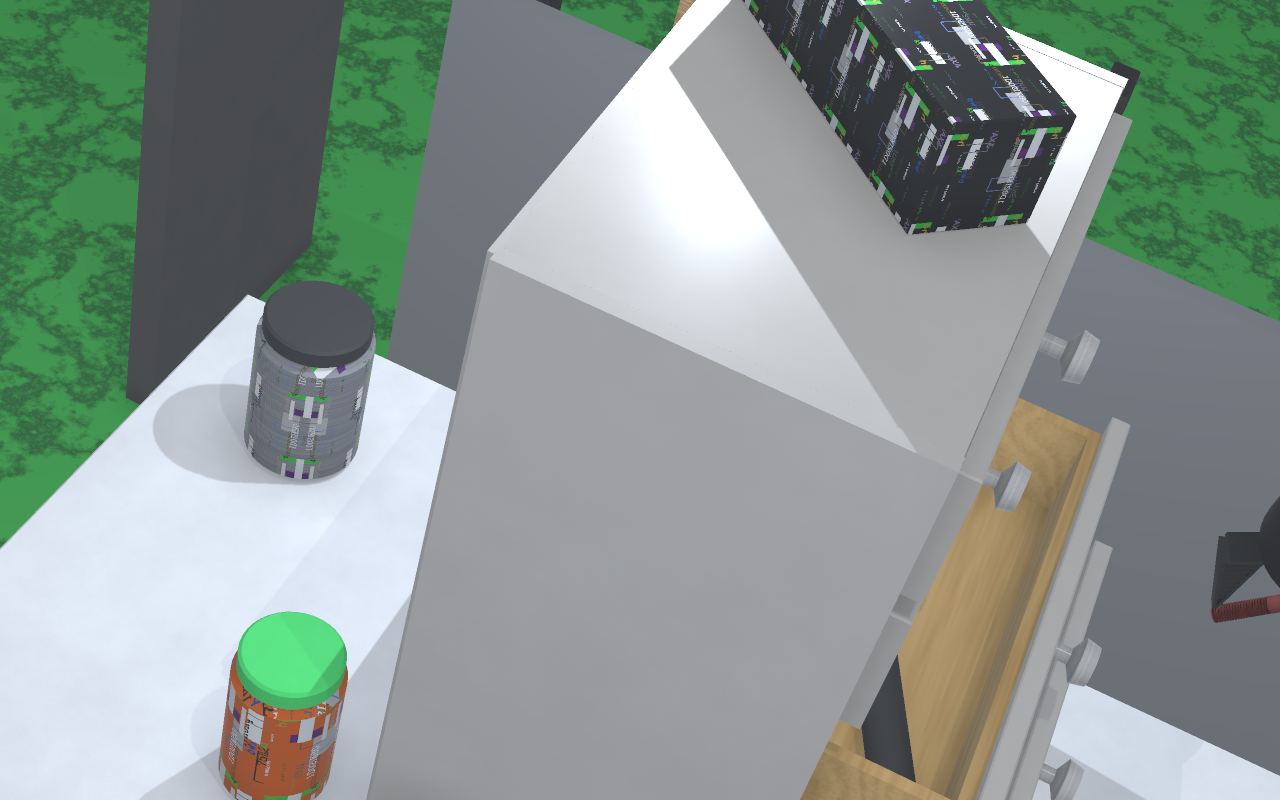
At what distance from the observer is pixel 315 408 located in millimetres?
1335

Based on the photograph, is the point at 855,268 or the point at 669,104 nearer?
the point at 855,268

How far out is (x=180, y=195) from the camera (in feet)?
7.77

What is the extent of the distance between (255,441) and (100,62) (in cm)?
189.3

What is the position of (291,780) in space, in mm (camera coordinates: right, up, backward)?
(-208, -227, -1166)

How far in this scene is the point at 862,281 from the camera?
89.1 cm

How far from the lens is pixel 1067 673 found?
3.574 ft

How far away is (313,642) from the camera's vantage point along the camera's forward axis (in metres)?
1.14

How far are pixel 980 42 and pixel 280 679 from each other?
1.731ft

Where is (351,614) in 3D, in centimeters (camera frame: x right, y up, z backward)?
(-19.4, -14.4, -131.4)

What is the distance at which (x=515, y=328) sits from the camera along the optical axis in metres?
0.86

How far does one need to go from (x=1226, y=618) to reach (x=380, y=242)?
185.1 centimetres

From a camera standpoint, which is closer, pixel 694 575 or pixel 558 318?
pixel 558 318

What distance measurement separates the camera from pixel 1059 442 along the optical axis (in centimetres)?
120.2

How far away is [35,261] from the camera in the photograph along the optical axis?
8.973ft

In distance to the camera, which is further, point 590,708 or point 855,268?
point 590,708

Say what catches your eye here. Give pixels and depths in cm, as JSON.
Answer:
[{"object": "jar", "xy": [283, 708], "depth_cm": 111.9}]

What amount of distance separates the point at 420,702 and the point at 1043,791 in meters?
0.50
